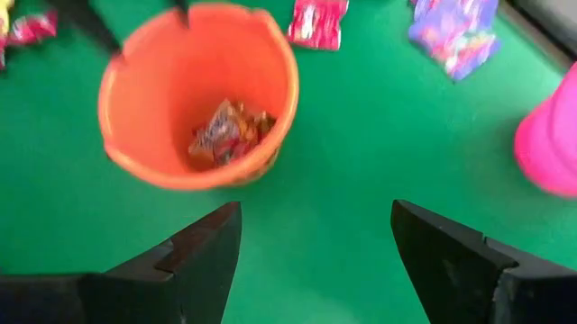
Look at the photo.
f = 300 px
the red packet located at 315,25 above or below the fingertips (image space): Above
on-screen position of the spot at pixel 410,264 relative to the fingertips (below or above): Below
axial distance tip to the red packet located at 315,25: 34 cm
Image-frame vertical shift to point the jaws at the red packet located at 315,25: Up
